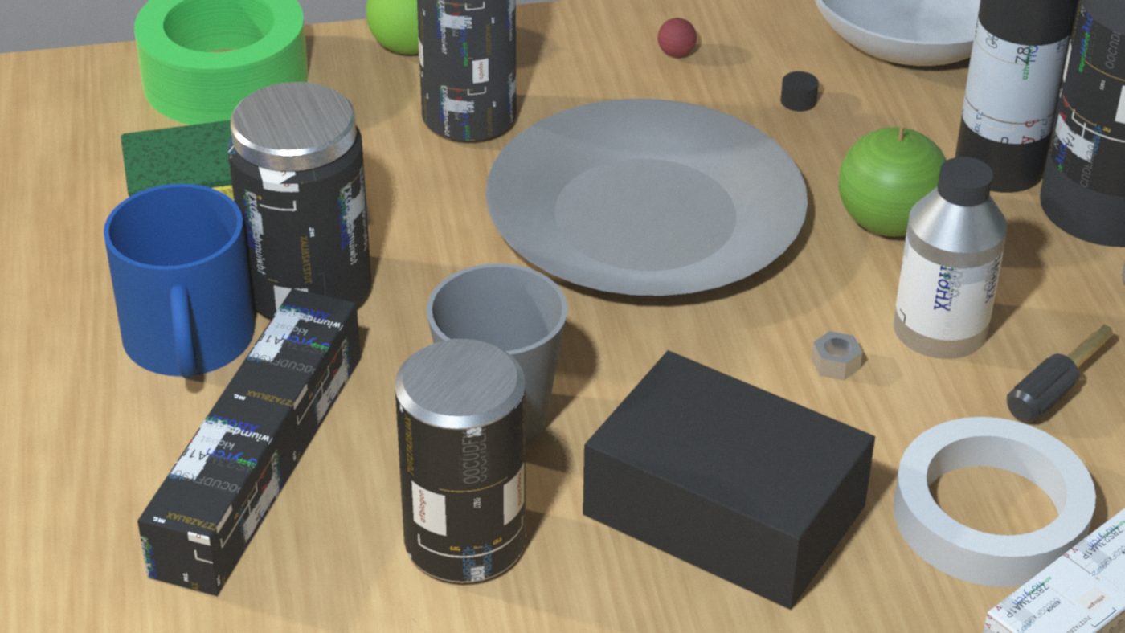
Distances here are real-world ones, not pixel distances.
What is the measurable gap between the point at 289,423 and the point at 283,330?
0.07 metres

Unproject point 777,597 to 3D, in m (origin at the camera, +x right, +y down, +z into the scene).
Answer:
(0.113, 0.148, 1.111)

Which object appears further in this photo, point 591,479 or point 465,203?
point 465,203

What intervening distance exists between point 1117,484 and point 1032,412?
0.06 m

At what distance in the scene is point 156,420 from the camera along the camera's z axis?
1.22 m

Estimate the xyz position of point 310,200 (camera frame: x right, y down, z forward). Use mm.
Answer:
(-145, -67, 1212)

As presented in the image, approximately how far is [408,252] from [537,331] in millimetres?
163

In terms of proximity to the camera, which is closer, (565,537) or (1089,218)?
(565,537)

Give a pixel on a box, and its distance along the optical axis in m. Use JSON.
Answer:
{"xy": [727, 477], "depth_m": 1.108}

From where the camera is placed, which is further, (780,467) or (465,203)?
(465,203)

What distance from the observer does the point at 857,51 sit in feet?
4.95

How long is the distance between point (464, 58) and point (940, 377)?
37.2 centimetres

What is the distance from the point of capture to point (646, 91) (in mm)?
1468

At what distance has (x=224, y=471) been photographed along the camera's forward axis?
3.681 feet

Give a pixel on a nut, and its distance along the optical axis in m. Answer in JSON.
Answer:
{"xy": [840, 362], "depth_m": 1.239}

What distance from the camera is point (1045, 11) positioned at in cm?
129.4

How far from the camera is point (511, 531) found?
3.646 ft

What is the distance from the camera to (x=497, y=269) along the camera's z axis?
1191mm

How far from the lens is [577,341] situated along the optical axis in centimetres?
127.1
